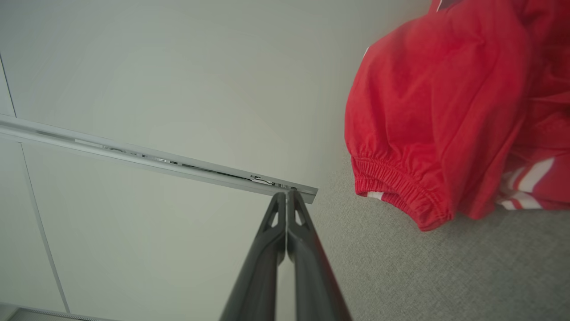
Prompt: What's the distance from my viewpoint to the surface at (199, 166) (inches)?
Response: It's about 29.5 in away.

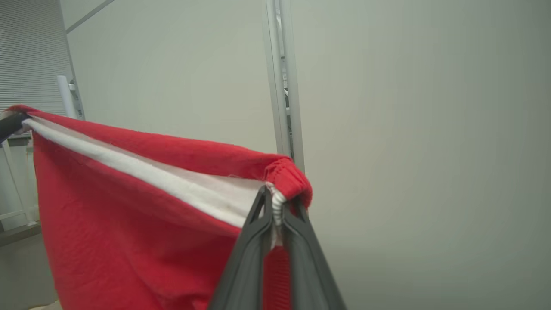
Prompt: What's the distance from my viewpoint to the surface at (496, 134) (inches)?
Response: It's about 15.7 in away.

